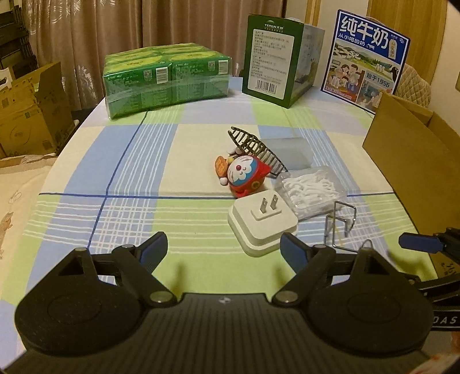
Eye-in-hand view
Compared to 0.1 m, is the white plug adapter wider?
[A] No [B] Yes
A
